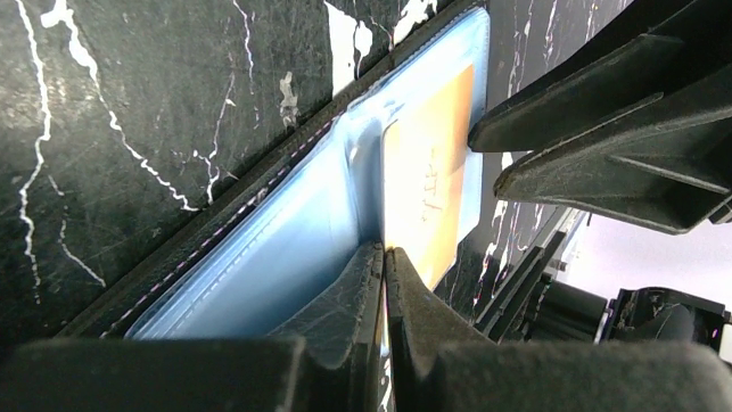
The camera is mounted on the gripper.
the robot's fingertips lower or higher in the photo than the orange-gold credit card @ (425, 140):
lower
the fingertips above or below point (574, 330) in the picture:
above
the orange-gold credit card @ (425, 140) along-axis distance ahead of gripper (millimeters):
26
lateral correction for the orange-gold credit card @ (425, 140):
right
